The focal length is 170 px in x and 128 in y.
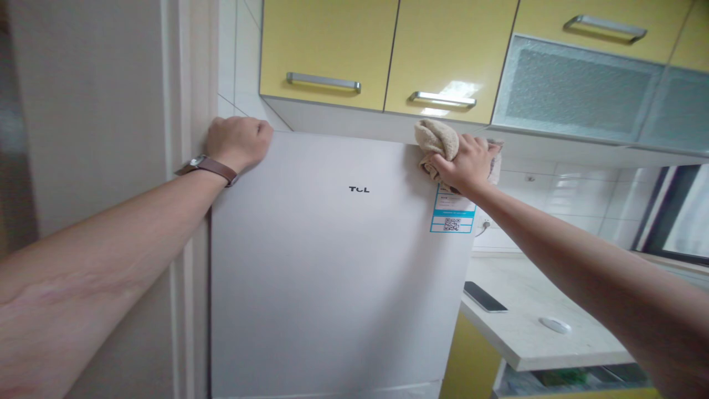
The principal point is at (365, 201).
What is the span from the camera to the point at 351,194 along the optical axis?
1.076ft

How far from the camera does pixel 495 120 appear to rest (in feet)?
1.816

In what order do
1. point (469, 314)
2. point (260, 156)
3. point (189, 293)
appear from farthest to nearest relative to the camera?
point (469, 314), point (189, 293), point (260, 156)

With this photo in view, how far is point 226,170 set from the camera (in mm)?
240

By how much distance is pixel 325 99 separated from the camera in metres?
0.489

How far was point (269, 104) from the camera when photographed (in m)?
0.493

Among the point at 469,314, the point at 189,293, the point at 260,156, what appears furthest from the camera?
the point at 469,314

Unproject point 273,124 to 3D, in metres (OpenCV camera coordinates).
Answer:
(-0.281, -0.313, 0.525)

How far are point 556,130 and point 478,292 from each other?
81.3cm

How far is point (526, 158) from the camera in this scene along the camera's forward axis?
3.267 feet

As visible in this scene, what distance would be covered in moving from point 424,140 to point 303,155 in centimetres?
21.4

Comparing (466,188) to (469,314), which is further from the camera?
(469,314)

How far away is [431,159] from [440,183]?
0.251 ft

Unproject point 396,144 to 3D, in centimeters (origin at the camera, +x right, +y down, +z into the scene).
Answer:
(5.9, -14.5, 32.3)

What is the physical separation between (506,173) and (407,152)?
103.4 centimetres

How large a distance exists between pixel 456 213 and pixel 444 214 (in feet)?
0.090

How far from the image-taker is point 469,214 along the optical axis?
0.373 meters

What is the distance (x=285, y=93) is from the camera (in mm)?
476

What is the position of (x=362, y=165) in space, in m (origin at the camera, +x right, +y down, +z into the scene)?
(-0.006, -0.091, 0.323)

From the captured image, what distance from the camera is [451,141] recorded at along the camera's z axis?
11.03 inches

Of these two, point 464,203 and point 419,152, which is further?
point 464,203

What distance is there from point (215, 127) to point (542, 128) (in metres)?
0.911
